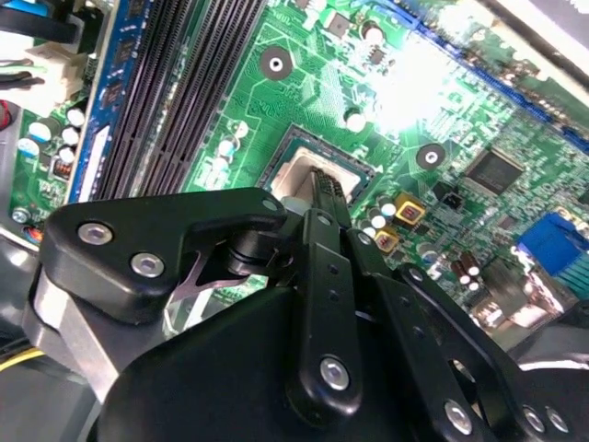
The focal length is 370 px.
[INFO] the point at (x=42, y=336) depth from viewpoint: 7.6cm.
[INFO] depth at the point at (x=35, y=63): 11.3cm.
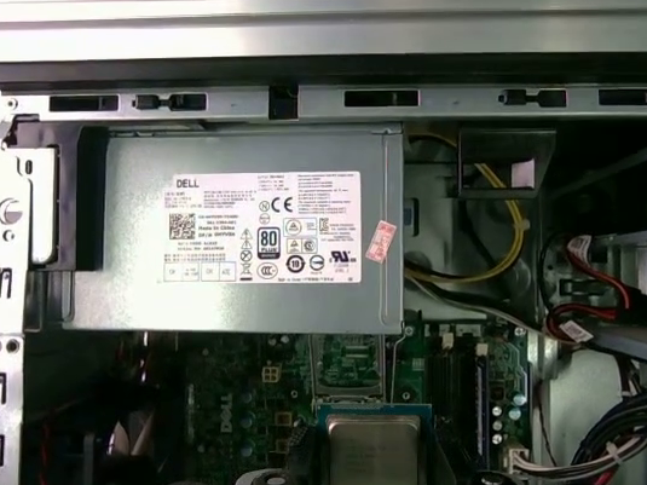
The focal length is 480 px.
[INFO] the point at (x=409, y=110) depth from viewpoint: 17.5cm.
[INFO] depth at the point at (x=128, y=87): 18.4cm.
